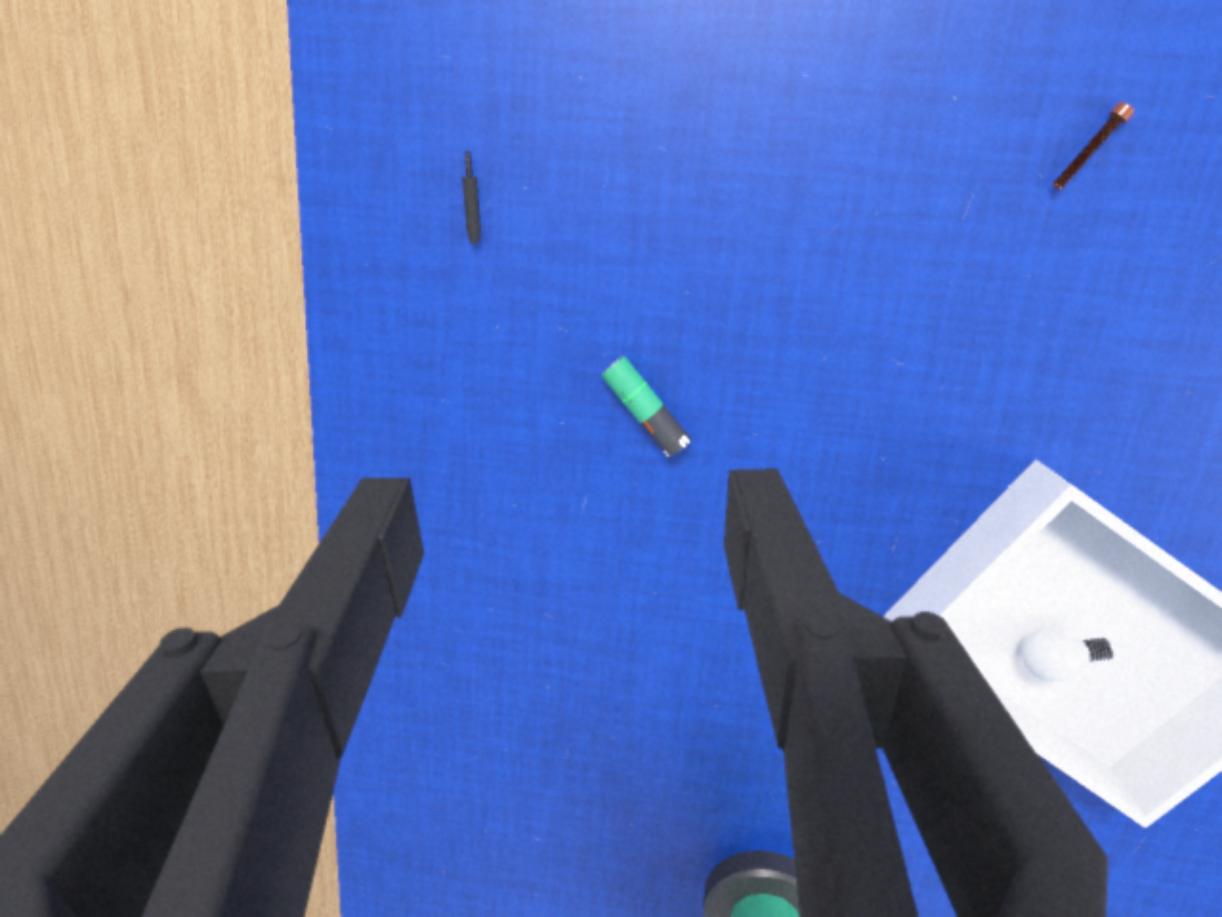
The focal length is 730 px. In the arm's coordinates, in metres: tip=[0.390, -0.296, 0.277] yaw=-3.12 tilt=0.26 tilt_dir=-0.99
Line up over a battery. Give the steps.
Battery: pixel (646, 405)
Where the gripper would land: (669, 325)
Gap right in the picture ≈ -0.013 m
Gap up in the picture ≈ -0.045 m
Picture right, in the arm's axes = (cos(yaw), sin(yaw)) = (cos(-3.12), sin(-3.12)) = (-1.000, -0.022)
Picture up, in the arm's axes = (-sin(yaw), cos(yaw)) = (0.022, -1.000)
Move = gap right * picture right + gap up * picture up = -0.013 * (-1.000, -0.022) + (-0.045) * (0.022, -1.000) = (0.012, 0.045) m
Goal = tip + move = (0.390, -0.296) + (0.012, 0.045) = (0.402, -0.251) m
Distance to move = sqrt(0.012^2 + 0.045^2) = 0.047 m
Lined up before moving (within 0.02 m)? 0.047 >= 0.02, so no
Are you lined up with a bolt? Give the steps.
Bolt: pixel (1095, 144)
Where the gripper would land: (669, 325)
Gap right in the picture ≈ 0.217 m
Gap up in the picture ≈ 0.090 m
Picture right, in the arm's axes = (cos(yaw), sin(yaw)) = (cos(-3.12), sin(-3.12)) = (-1.000, -0.022)
Picture up, in the arm's axes = (-sin(yaw), cos(yaw)) = (0.022, -1.000)
Move = gap right * picture right + gap up * picture up = 0.217 * (-1.000, -0.022) + 0.090 * (0.022, -1.000) = (-0.215, -0.095) m
Goal = tip + move = (0.390, -0.296) + (-0.215, -0.095) = (0.175, -0.391) m
Distance to move = sqrt((-0.215)^2 + (-0.095)^2) = 0.235 m
Lined up (within 0.02 m)? 0.235 >= 0.02, so no
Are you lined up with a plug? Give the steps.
Plug: pixel (470, 201)
Where the gripper would land: (669, 325)
Gap right in the picture ≈ -0.113 m
Gap up in the picture ≈ 0.073 m
Picture right, in the arm's axes = (cos(yaw), sin(yaw)) = (cos(-3.12), sin(-3.12)) = (-1.000, -0.022)
Picture up, in the arm's axes = (-sin(yaw), cos(yaw)) = (0.022, -1.000)
Move = gap right * picture right + gap up * picture up = -0.113 * (-1.000, -0.022) + 0.073 * (0.022, -1.000) = (0.115, -0.071) m
Goal = tip + move = (0.390, -0.296) + (0.115, -0.071) = (0.505, -0.367) m
Distance to move = sqrt(0.115^2 + (-0.071)^2) = 0.135 m
Lined up (within 0.02 m)? 0.135 >= 0.02, so no
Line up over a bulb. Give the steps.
Bulb: pixel (1060, 654)
Where the gripper would land: (669, 325)
Gap right in the picture ≈ 0.231 m
Gap up in the picture ≈ -0.189 m
Picture right, in the arm's axes = (cos(yaw), sin(yaw)) = (cos(-3.12), sin(-3.12)) = (-1.000, -0.022)
Picture up, in the arm's axes = (-sin(yaw), cos(yaw)) = (0.022, -1.000)
Move = gap right * picture right + gap up * picture up = 0.231 * (-1.000, -0.022) + (-0.189) * (0.022, -1.000) = (-0.235, 0.184) m
Goal = tip + move = (0.390, -0.296) + (-0.235, 0.184) = (0.155, -0.112) m
Distance to move = sqrt((-0.235)^2 + 0.184^2) = 0.298 m
Lined up before moving (within 0.02 m)? 0.298 >= 0.02, so no
